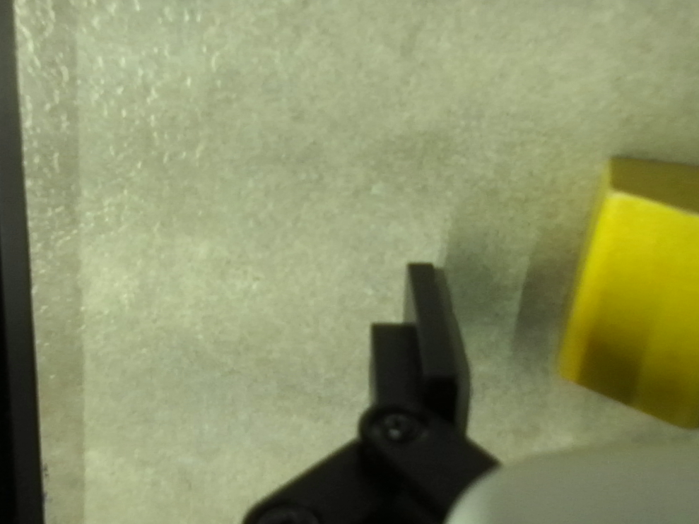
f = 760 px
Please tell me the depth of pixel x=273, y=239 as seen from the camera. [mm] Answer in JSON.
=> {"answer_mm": 167}
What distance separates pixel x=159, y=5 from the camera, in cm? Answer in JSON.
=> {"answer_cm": 14.6}
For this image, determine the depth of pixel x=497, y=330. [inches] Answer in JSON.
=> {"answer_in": 7.0}
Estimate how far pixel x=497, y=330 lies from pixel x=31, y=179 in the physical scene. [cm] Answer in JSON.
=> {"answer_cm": 10.9}
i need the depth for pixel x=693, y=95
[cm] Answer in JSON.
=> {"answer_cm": 15.6}
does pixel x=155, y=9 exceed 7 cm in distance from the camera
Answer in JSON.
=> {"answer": true}
